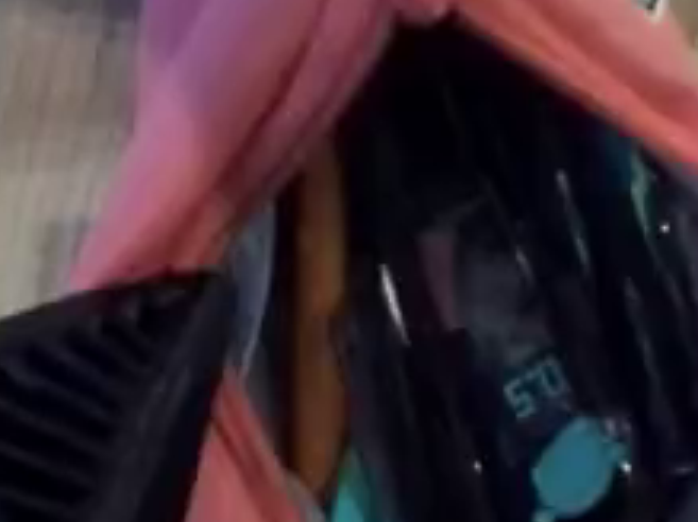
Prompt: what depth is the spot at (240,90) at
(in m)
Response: about 0.199 metres

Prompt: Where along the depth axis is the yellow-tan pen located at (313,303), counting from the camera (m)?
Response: about 0.240 metres

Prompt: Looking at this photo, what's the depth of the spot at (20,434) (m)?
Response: about 0.148 metres

